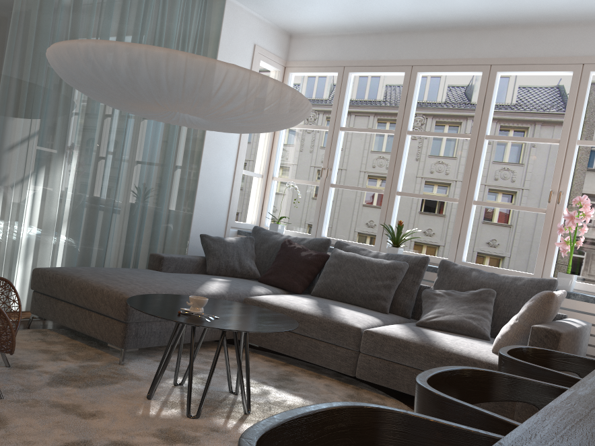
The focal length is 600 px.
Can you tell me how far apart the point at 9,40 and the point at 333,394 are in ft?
9.66

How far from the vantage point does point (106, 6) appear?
4326mm

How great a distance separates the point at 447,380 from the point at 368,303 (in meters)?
2.81

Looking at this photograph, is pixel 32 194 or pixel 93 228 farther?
pixel 93 228

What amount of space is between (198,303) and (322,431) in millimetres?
1882

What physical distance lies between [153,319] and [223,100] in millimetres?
1373

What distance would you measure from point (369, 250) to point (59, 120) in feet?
8.00

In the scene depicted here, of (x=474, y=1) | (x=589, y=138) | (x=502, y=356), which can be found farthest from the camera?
(x=589, y=138)

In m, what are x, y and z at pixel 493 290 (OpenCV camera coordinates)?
(1.31, 0.45, 3.94)

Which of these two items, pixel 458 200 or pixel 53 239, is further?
pixel 458 200

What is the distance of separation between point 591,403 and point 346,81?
4641mm

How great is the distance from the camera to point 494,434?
3.24ft

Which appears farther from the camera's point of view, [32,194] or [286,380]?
[32,194]

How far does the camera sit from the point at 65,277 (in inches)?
146

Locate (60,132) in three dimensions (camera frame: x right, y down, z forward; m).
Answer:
(-1.62, -0.61, 4.14)

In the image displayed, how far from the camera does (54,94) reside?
4.08 metres

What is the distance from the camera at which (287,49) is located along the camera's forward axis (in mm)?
6046

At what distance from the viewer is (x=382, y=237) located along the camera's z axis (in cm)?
525

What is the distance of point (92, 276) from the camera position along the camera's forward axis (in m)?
3.74

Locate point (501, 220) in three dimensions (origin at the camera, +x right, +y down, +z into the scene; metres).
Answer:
(19.86, -0.24, 57.81)

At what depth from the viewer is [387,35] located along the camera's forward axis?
5428 mm

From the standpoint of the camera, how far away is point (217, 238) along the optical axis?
5019mm

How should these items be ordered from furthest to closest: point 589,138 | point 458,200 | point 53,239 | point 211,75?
point 589,138, point 458,200, point 53,239, point 211,75
